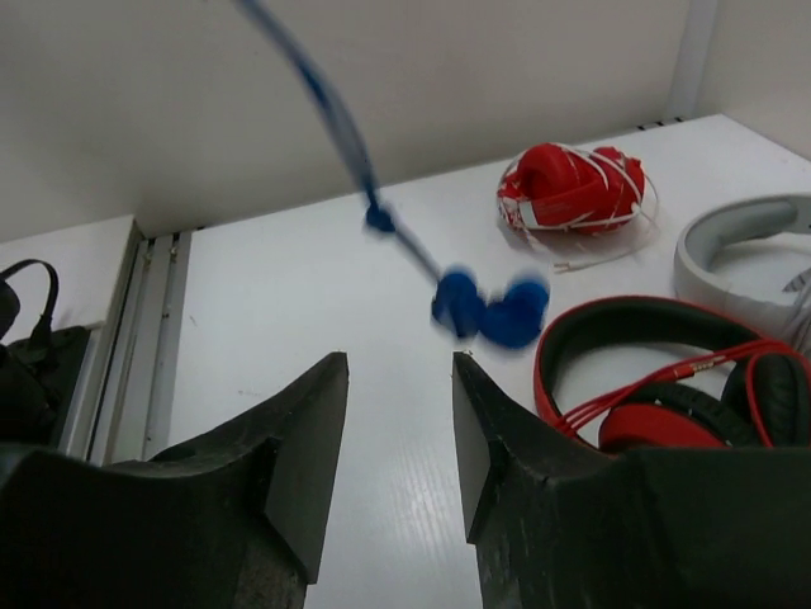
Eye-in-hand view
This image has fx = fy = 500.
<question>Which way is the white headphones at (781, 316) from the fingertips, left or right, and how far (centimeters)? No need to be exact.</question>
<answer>25 centimeters right</answer>
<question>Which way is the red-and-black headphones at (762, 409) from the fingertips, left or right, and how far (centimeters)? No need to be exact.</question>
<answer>18 centimeters right</answer>
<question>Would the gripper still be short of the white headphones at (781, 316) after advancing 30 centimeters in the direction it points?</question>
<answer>No</answer>
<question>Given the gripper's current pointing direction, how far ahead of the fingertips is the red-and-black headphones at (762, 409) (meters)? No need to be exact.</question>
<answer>0.04 meters</answer>
